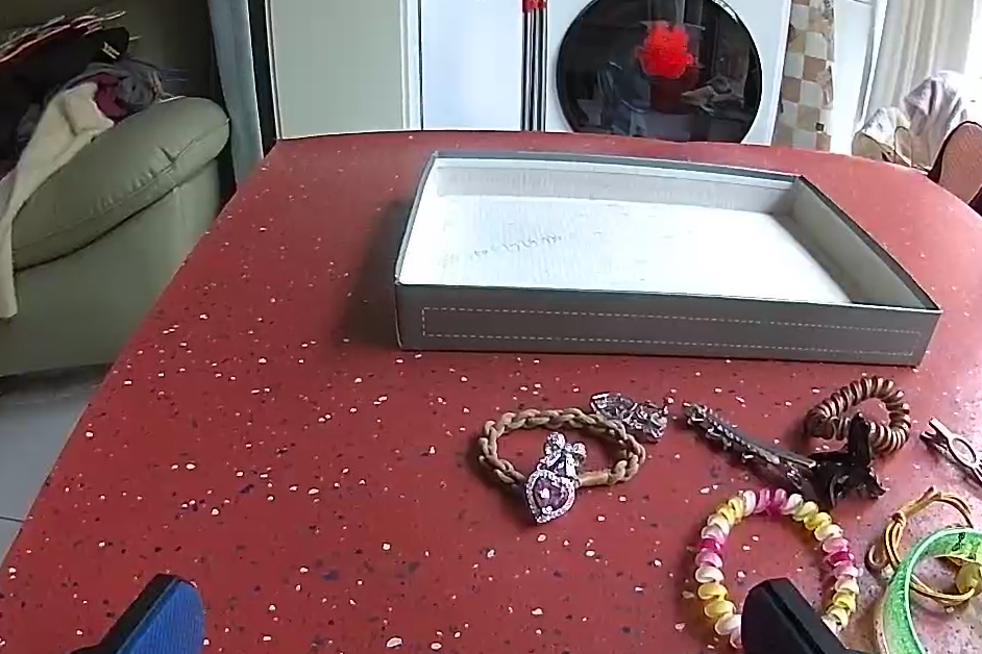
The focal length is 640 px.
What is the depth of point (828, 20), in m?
1.23
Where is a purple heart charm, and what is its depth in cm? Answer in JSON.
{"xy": [555, 459], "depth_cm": 22.9}
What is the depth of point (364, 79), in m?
1.10
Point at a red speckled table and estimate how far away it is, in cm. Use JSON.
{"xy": [357, 621], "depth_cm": 19.3}
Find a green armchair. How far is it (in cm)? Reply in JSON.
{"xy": [75, 226], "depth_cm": 88.1}
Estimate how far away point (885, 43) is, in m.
1.09
